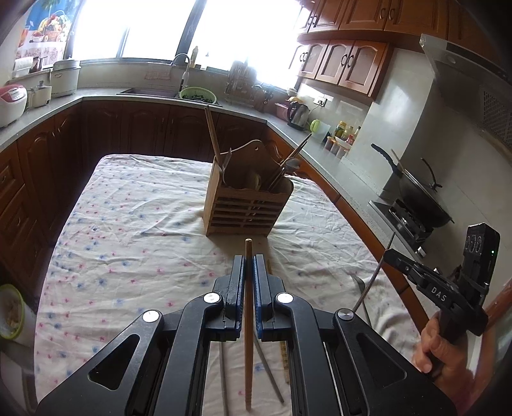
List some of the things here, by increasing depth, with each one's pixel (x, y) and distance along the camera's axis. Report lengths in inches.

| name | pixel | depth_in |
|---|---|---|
| wooden utensil holder | [227, 210] | 14.2 |
| gas stove | [411, 232] | 24.1 |
| seasoning bottle | [339, 132] | 52.0 |
| electric kettle | [298, 114] | 58.1 |

